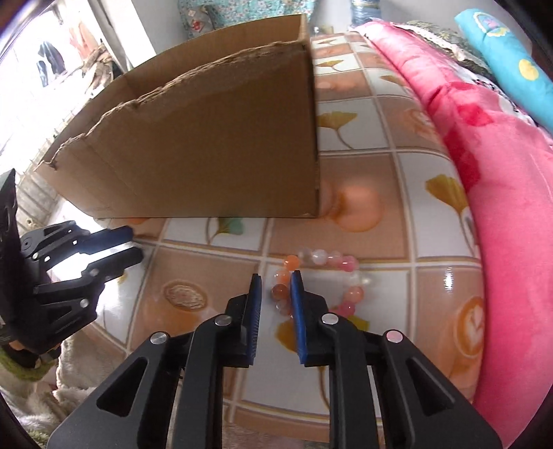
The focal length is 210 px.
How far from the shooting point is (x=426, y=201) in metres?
0.122

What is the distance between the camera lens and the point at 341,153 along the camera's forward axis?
168mm

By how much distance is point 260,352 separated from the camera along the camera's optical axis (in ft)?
0.362

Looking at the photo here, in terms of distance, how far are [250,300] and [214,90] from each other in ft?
0.300

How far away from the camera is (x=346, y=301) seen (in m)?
0.111

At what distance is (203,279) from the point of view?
0.461 feet

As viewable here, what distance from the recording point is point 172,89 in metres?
0.065

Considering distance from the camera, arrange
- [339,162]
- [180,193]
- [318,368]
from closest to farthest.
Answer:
[318,368] < [180,193] < [339,162]

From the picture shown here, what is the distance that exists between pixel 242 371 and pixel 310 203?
0.370 ft

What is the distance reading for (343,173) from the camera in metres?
0.158

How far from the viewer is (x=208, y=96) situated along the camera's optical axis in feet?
0.227

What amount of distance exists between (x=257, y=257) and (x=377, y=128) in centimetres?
16.1

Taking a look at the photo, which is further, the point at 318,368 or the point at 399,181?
the point at 399,181

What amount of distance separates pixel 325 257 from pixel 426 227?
0.073 m

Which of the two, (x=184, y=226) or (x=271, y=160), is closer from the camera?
(x=271, y=160)

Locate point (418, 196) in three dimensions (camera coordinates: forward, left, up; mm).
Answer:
(126, -104, 23)

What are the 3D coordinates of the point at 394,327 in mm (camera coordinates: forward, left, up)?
(96, -67, -55)
